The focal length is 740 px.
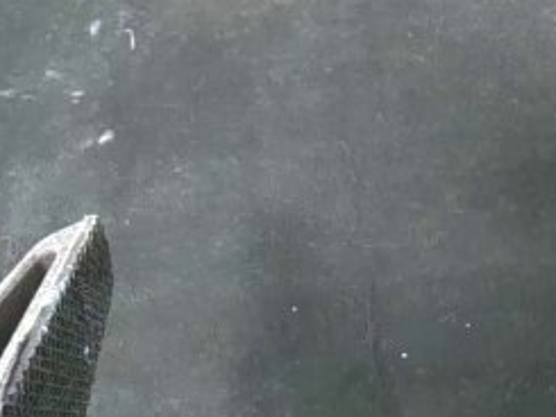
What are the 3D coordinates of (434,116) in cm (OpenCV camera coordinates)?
(4.8, -2.8, 22.3)

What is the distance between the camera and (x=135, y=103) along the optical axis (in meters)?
0.24

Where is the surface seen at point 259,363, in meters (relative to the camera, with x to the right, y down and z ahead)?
(-0.005, 0.042, 0.195)

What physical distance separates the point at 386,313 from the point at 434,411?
2.9 centimetres

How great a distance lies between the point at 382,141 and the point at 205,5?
0.08 metres

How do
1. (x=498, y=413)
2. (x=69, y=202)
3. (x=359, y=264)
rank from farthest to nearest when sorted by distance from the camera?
(x=69, y=202), (x=359, y=264), (x=498, y=413)

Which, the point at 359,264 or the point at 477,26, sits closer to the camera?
the point at 359,264

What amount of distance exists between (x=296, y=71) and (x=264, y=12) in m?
0.03

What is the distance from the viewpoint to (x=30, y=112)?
242mm

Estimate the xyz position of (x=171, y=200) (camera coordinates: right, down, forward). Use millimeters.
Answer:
(-31, -2, 220)

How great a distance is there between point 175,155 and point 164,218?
2.1 centimetres

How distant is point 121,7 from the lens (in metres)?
0.26

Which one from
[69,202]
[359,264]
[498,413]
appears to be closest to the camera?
[498,413]

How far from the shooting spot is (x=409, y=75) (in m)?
0.23

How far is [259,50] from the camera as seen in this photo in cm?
24.2

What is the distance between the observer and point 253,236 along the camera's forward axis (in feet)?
0.70

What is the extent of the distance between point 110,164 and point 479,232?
113 mm

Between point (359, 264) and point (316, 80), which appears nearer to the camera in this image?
point (359, 264)

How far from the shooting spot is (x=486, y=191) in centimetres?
20.9

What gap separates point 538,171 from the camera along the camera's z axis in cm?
21.0

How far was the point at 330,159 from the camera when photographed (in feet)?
0.72

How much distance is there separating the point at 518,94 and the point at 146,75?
0.12m

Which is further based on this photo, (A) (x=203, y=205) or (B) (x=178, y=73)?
(B) (x=178, y=73)
